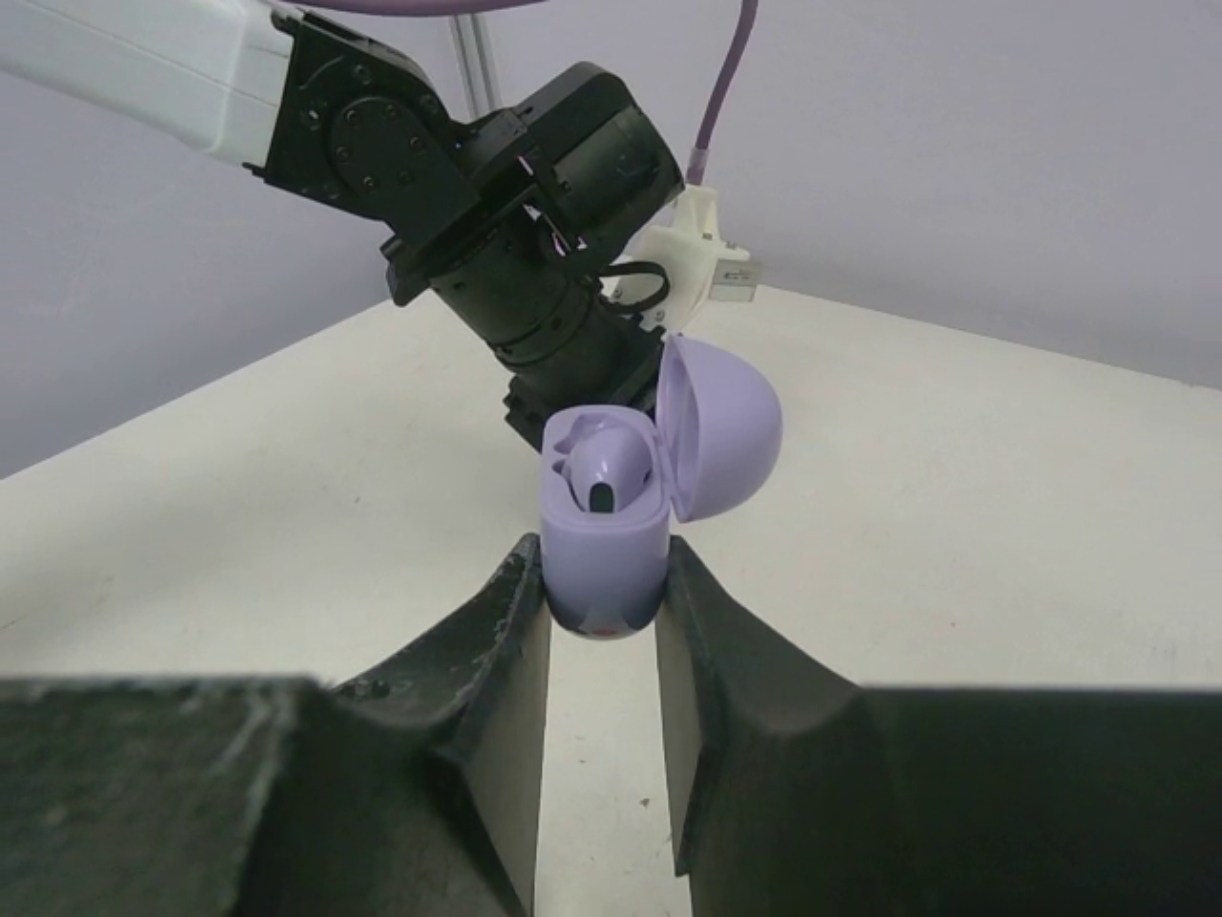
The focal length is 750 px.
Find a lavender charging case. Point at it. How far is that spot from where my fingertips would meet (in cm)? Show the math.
Where the fingertips would meet: at (606, 551), depth ≈ 14.9 cm
Lavender charging case: at (621, 469), depth ≈ 11.0 cm
Ahead = object depth − fingertip depth = 11.0 − 14.9 = -3.9 cm
Right of the fingertips ≈ 0.3 cm
Down from the fingertips ≈ -1.7 cm
Straight-line distance = √(ahead² + right² + down²) = √((-3.9)² + 0.3² + (-1.7)²) = 4.3 cm
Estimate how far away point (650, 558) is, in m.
0.111
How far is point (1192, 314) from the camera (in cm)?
51.2
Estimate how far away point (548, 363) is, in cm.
36.4
